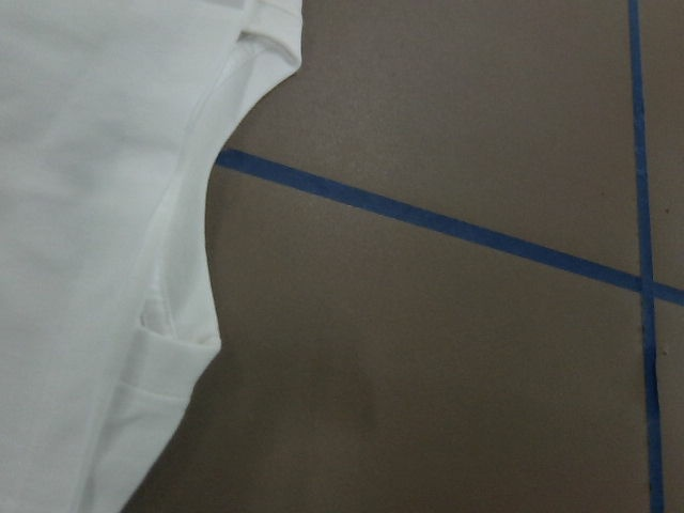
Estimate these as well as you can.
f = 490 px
Order the surface at (104, 249) and the surface at (439, 57) by distance to the camera: which is closest? Use a full sentence.
Answer: Weighing the surface at (104, 249) against the surface at (439, 57) for camera distance, the nearer is the surface at (104, 249).
Does the surface at (276, 486) appear closer to the camera than the surface at (652, 403) in this picture? (Y/N)
Answer: Y
Tell which is farther away: the surface at (519, 281) or the surface at (60, 199). Use a full sentence.
Answer: Out of the surface at (519, 281) and the surface at (60, 199), the one further from the camera is the surface at (519, 281).
Depth estimate for the surface at (413, 130), please. Report lengths in millimeters. Use a full sentence.
Answer: In this image, the depth of the surface at (413, 130) is roughly 263 mm.
